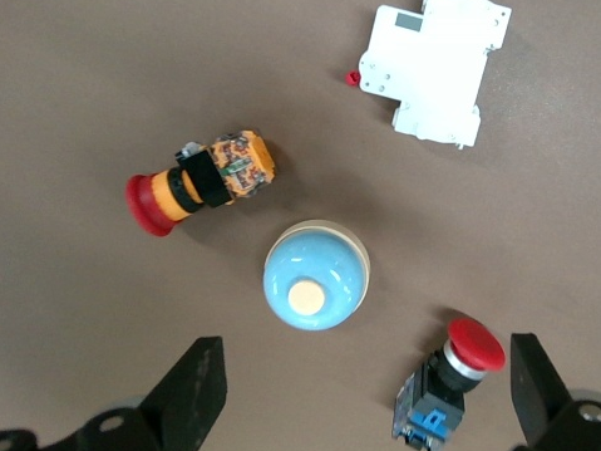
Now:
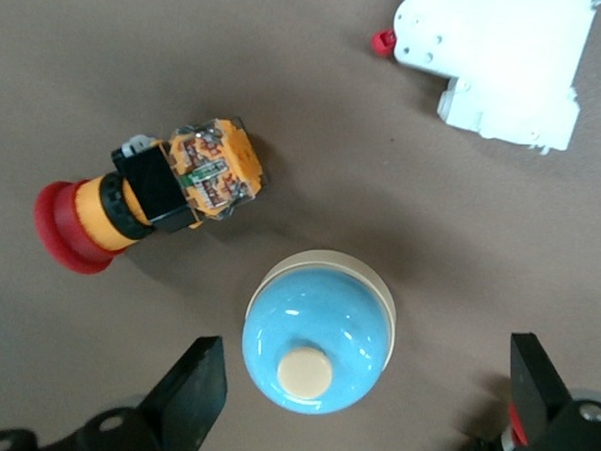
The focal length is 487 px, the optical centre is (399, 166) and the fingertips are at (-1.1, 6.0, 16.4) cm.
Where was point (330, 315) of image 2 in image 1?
[323, 261]
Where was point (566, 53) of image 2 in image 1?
[469, 83]
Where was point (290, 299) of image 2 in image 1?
[295, 251]
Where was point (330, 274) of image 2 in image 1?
[323, 235]
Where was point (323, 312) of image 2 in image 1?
[318, 259]
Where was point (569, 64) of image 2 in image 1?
[472, 90]
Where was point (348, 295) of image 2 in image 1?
[335, 249]
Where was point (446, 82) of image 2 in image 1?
[398, 101]
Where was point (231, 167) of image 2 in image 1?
[255, 162]
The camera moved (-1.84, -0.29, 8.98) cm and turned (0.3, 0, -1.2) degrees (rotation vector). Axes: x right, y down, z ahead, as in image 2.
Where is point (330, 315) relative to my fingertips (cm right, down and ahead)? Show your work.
Same point in image 1: (323, 261)
Lens distortion: small
Without the rotation = (323, 261) rotated by (-0.3, 0, 1.2) degrees = (321, 262)
Shift in y = 262 − 315 = -53 px
Pixels from centre = 262 − 166 = 96 px
Depth = (focal length × move down − pixels from centre × move ahead) ÷ shift = (487 × (-0.29) − 96 × 8.98) ÷ (-53) = (-141.23 − 862.08) ÷ (-53) = -1003.31 ÷ (-53) = 18.9 cm
Right of the camera = (x − centre x) × depth ÷ focal length = (330 − 399) × 18.9 ÷ 487 = -2.7 cm
Down from the camera = (y − centre y) × depth ÷ focal length = (315 − 166) × 18.9 ÷ 487 = 5.8 cm
Offset = (right, down, depth) − fingertips = (-2.7, 5.8, 18.9) − (-1.1, 6.0, 16.4) = (-1.6, -0.2, 2.5) cm
Between the fingers? no
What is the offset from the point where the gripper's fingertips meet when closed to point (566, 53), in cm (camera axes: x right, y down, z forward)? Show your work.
Same point in image 1: (469, 83)
Lens distortion: small
Without the rotation = (469, 83) rotated by (-0.3, 0, 1.2) degrees = (471, 87)
Shift in x = 471 − 566 = -95 px
Pixels from centre = 471 − 399 = 72 px
Depth = (focal length × move right − pixels from centre × move ahead) ÷ shift = (487 × (-1.84) − 72 × 8.98) ÷ (-95) = (-896.08 − 646.56) ÷ (-95) = -1542.64 ÷ (-95) = 16.2 cm
Right of the camera = (x − centre x) × depth ÷ focal length = (566 − 399) × 16.2 ÷ 487 = 5.6 cm
Down from the camera = (y − centre y) × depth ÷ focal length = (53 − 166) × 16.2 ÷ 487 = -3.8 cm
Offset = (right, down, depth) − fingertips = (5.6, -3.8, 16.2) − (-1.1, 6.0, 16.4) = (6.7, -9.8, -0.2) cm
Between the fingers? no
